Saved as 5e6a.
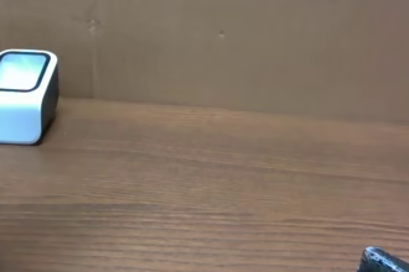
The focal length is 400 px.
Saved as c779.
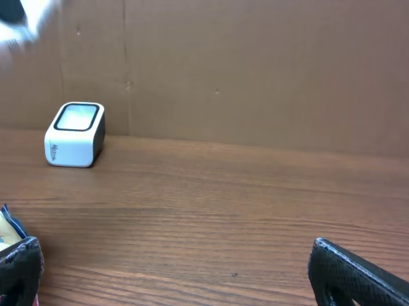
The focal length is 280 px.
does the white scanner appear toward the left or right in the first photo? left
